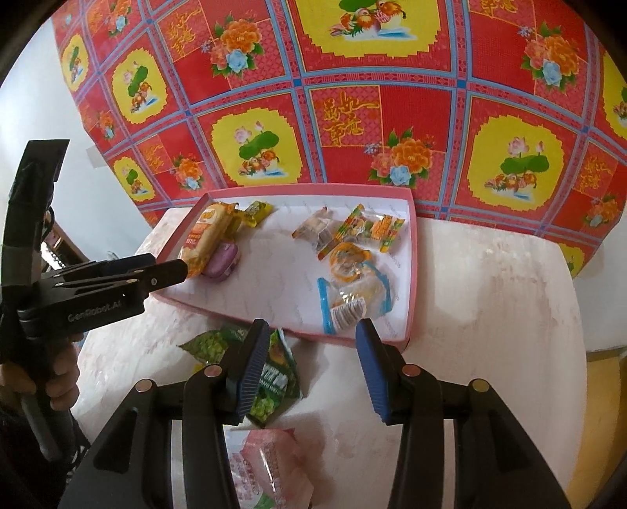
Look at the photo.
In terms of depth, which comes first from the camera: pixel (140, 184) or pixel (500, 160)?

pixel (500, 160)

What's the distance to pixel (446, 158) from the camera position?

approx. 19.6 cm

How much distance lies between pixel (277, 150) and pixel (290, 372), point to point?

approx. 22.7 cm

